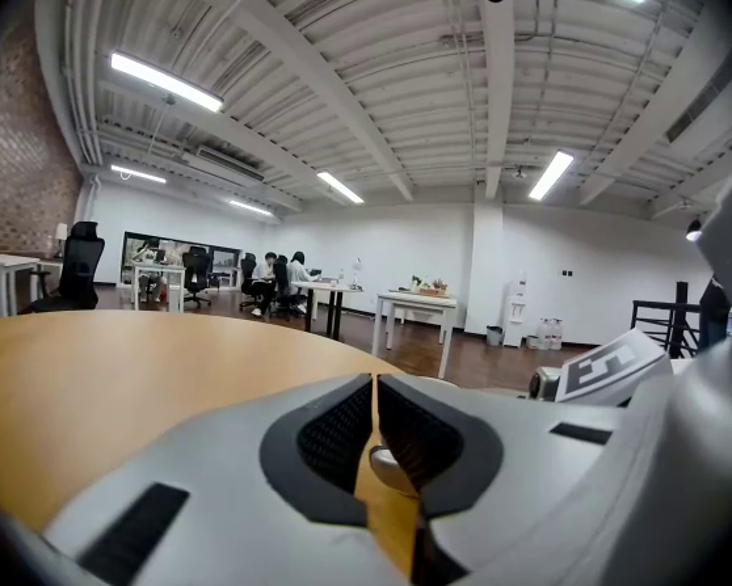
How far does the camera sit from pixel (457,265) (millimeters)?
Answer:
3465 millimeters, roughly.
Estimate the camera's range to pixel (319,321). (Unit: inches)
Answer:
118.4 inches, roughly.
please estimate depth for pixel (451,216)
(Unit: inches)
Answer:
It's 135.0 inches away.
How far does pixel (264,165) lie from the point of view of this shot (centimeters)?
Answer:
297.7 centimeters or so.
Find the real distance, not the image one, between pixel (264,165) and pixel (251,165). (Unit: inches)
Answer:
Looks like 10.8 inches.
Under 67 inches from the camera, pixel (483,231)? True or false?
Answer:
false
